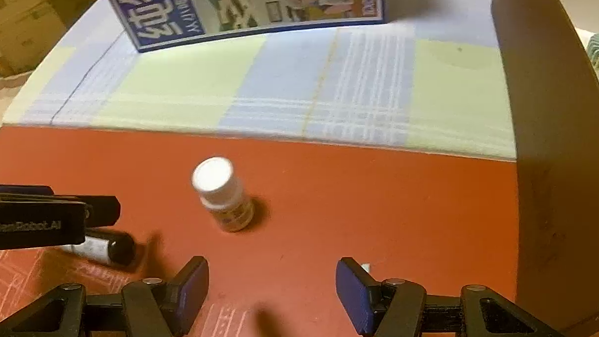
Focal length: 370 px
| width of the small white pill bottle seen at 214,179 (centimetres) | 2.6 |
